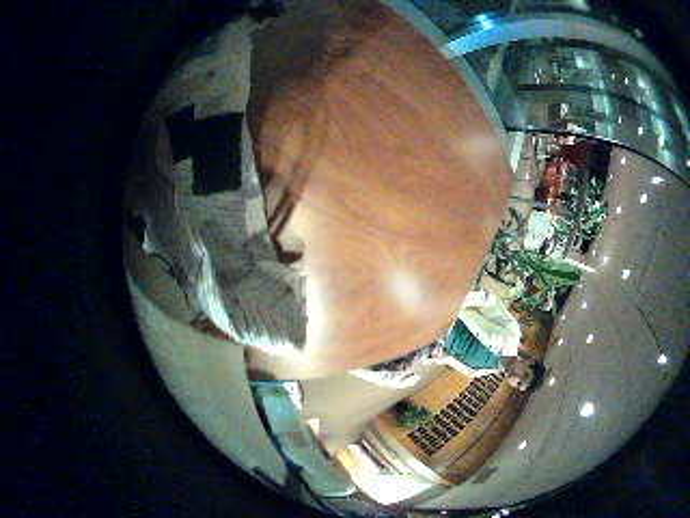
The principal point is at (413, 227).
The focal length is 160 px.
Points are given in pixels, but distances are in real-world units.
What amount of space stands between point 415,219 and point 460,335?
89.8 cm

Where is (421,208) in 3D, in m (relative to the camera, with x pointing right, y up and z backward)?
(0.012, 0.031, -0.249)

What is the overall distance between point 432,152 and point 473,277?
15.52 inches

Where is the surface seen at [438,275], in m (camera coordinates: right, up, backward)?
(0.054, -0.102, -0.340)

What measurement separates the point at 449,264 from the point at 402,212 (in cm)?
19.1

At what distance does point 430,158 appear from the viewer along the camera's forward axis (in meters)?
0.229

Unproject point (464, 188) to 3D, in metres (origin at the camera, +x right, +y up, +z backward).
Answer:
(0.100, 0.077, -0.305)

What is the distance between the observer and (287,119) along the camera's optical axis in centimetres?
10.6

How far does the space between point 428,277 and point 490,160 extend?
0.299 metres

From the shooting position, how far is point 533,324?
15.444 feet

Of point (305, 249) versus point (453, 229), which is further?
point (453, 229)

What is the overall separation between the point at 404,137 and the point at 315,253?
0.178 metres

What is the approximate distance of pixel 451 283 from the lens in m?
0.393

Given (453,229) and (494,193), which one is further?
(494,193)

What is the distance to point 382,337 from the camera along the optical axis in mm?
289

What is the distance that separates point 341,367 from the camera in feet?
0.790

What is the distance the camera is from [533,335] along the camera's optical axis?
14.706 feet

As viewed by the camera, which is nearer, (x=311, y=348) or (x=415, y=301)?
(x=311, y=348)

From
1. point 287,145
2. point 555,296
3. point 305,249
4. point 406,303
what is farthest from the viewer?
point 555,296

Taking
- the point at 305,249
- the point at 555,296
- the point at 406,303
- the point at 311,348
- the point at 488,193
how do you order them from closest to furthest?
the point at 305,249 < the point at 311,348 < the point at 406,303 < the point at 488,193 < the point at 555,296

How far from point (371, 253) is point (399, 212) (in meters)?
0.069

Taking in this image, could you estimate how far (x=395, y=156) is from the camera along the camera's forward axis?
19.3 centimetres

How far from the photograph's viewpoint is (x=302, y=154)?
128 millimetres
